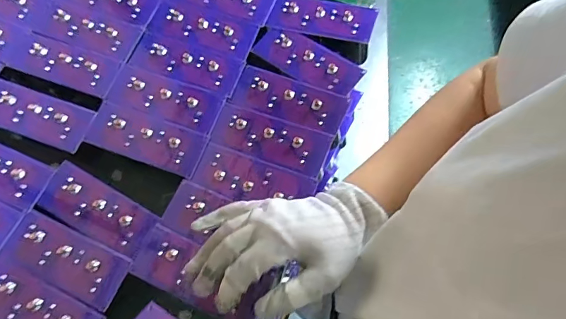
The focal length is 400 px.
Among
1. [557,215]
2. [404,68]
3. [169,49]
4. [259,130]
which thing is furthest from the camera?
[404,68]

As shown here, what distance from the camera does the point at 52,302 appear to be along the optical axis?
0.403 meters

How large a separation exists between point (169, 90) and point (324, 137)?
0.198 m

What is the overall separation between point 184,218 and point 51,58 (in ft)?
0.912

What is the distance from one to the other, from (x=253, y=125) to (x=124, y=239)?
0.183 metres

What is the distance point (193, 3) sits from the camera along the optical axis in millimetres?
536

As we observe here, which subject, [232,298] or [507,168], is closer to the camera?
[507,168]

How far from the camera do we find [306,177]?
1.414ft

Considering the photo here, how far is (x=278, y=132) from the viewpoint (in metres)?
0.454

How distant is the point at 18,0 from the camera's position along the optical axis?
0.537 meters

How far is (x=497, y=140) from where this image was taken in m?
0.235

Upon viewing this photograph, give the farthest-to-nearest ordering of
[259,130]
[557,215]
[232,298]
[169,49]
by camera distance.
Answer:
[169,49], [259,130], [232,298], [557,215]

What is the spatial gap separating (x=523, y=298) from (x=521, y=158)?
73mm

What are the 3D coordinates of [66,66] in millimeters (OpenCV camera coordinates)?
(-270, -116, 504)

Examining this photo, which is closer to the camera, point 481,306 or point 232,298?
point 481,306

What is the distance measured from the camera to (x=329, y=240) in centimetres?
31.4

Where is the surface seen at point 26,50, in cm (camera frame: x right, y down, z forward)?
(-32.5, -13.8, 51.3)

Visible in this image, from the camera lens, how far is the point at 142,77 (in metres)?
0.496

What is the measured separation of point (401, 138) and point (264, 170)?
0.147 metres

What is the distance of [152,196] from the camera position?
0.514 meters

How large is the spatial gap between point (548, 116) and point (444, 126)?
180mm

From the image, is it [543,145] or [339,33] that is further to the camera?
[339,33]

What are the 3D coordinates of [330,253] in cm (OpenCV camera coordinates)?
(3.6, 7.2, 31.0)
